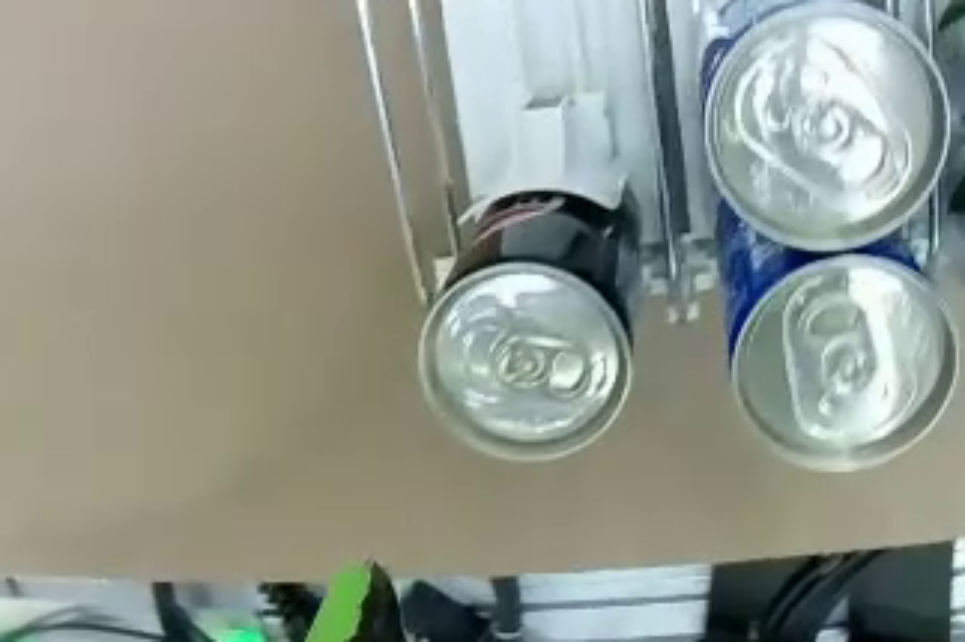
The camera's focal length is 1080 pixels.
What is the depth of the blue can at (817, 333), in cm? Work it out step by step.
Actual size ≈ 5.1 cm
Edge pixels: (727, 343), (950, 319)
Size in the image = √((950 − 727)² + (343 − 319)²) = 224 px
Distance = focal length × actual size ÷ size in the image = 1080 × 5.1 ÷ 224 = 24.6 cm
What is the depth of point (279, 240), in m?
0.39
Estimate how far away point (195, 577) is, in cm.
44.9
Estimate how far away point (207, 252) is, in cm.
38.9
